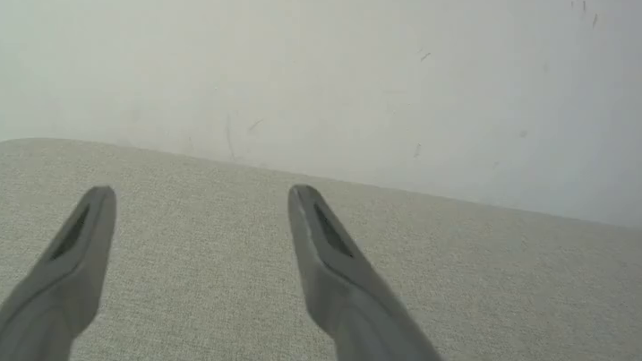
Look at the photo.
(1) From the camera's viewpoint, is the spot at column 174, row 259 closer in than the spot at column 624, row 306?
A) Yes
B) No
Solution: A
(2) From the camera's viewpoint, is the spot at column 391, row 250 closer in than the spot at column 192, row 342?
A) Yes
B) No
Solution: B
(3) From the camera's viewpoint, is the spot at column 64, row 312 closer in than the spot at column 485, row 27?
A) Yes
B) No
Solution: A
(4) What is the distance between the camera and the spot at column 283, row 299?
A) 87.9 centimetres
B) 30.4 centimetres
C) 51.7 centimetres
Solution: B
